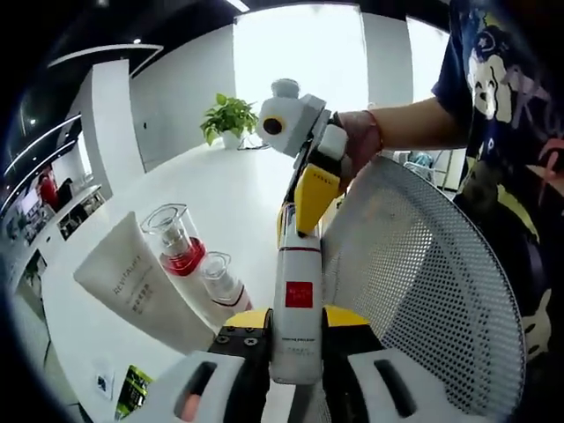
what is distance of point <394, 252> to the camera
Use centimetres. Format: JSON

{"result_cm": 17.9}

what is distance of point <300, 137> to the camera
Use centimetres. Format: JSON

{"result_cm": 19.3}

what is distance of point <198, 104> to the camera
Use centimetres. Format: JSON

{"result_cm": 204.8}

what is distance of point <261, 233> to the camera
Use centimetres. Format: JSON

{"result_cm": 36.4}

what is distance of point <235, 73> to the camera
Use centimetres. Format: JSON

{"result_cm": 176.4}

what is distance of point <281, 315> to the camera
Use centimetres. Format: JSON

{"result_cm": 9.3}

